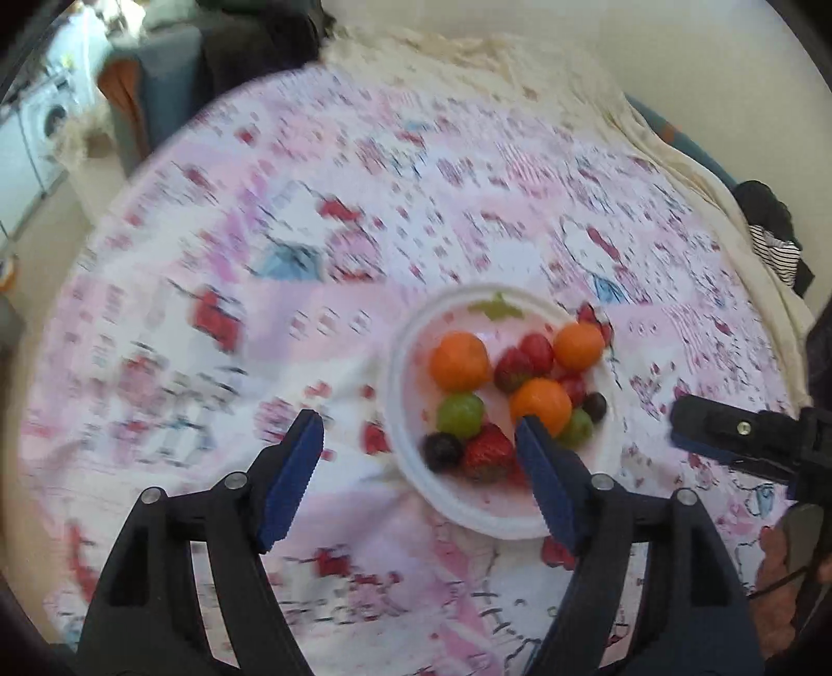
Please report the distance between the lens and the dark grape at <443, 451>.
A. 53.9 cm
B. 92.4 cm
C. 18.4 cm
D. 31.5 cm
C

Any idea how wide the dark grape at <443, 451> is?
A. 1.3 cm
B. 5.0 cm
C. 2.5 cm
C

